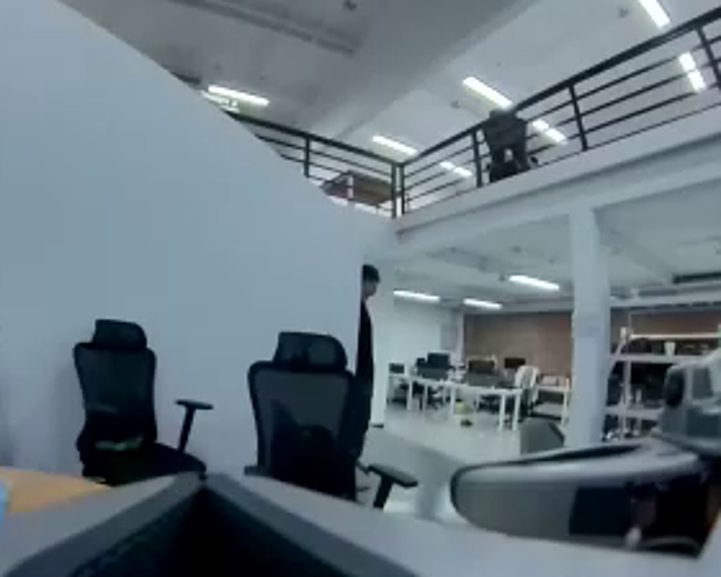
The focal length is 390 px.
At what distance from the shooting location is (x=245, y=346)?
251.5 cm

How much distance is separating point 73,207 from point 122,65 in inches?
42.70

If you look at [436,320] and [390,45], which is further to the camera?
[436,320]

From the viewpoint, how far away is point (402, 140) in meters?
6.313

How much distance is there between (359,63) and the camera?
17.244 feet

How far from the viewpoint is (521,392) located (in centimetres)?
662.8

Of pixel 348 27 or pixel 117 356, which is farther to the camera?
pixel 348 27

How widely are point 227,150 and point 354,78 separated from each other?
3599mm

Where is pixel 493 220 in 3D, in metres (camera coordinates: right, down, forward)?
(1.429, -0.710, 4.340)

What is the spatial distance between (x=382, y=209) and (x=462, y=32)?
2.336 m

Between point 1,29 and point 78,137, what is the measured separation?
3.216 feet

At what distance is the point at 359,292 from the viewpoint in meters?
3.279

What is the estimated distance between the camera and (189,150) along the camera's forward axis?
231.9 cm

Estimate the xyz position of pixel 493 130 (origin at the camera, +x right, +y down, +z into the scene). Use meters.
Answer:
(1.555, -1.730, 4.421)

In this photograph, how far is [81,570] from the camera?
47 mm

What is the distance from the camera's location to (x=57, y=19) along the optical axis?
5.628ft

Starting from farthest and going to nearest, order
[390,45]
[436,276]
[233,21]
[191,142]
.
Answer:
[436,276]
[390,45]
[233,21]
[191,142]

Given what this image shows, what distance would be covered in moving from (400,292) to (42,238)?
5.475 metres

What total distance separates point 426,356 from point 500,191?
3363 millimetres

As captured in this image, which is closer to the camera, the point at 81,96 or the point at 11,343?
the point at 11,343

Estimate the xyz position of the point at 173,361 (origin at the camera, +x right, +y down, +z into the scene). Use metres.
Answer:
(-1.105, 0.463, 2.145)

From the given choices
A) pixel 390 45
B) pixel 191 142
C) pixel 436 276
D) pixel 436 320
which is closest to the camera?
pixel 191 142

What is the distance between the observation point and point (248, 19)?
14.144 feet
